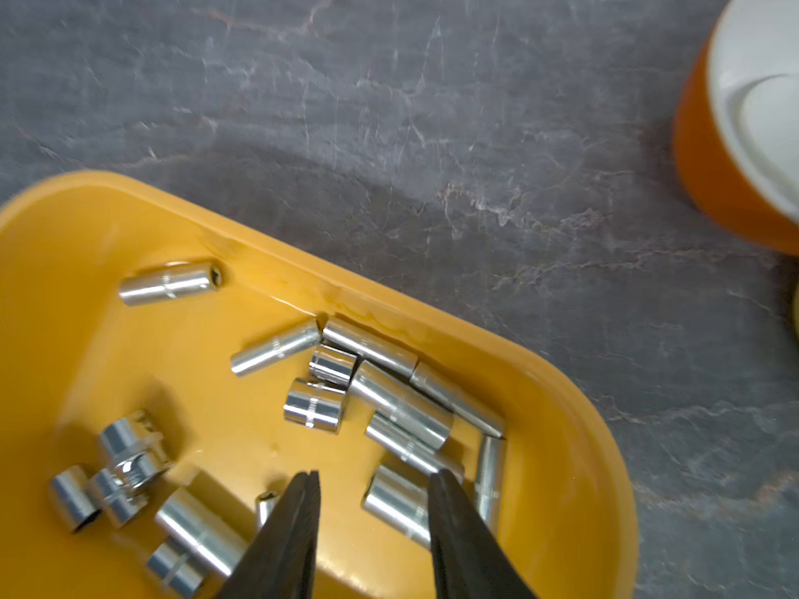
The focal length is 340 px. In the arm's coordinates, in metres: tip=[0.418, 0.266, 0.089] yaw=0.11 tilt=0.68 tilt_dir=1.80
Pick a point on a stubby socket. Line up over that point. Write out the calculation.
Stubby socket: pixel (397, 504)
Where the gripper would land: (386, 444)
Offset right in the picture ~ 0.006 m
Offset up in the picture ~ -0.022 m
Picture right, in the arm's axes = (cos(yaw), sin(yaw)) = (cos(0.11), sin(0.11)) = (0.994, 0.110)
Picture up, in the arm's axes = (-sin(yaw), cos(yaw)) = (-0.110, 0.994)
Move = offset right * picture right + offset up * picture up = 0.006 * (0.994, 0.110) + (-0.022) * (-0.110, 0.994) = (0.008, -0.021) m
New position = tip + move = (0.418, 0.266) + (0.008, -0.021) = (0.426, 0.245) m
Distance to move = sqrt(0.008**2 + (-0.021)**2) = 0.022 m
Lined up before the move (within 0.02 m)? 0.022 >= 0.02, so no
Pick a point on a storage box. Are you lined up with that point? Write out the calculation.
Storage box: pixel (1, 306)
Where the gripper would land: (386, 444)
Offset right in the picture ~ -0.156 m
Offset up in the picture ~ 0.051 m
Picture right, in the arm's axes = (cos(yaw), sin(yaw)) = (cos(0.11), sin(0.11)) = (0.994, 0.110)
Picture up, in the arm's axes = (-sin(yaw), cos(yaw)) = (-0.110, 0.994)
Move = offset right * picture right + offset up * picture up = -0.156 * (0.994, 0.110) + 0.051 * (-0.110, 0.994) = (-0.161, 0.034) m
New position = tip + move = (0.418, 0.266) + (-0.161, 0.034) = (0.257, 0.300) m
Distance to move = sqrt((-0.161)**2 + 0.034**2) = 0.165 m
Lined up (within 0.02 m)? 0.165 >= 0.02, so no
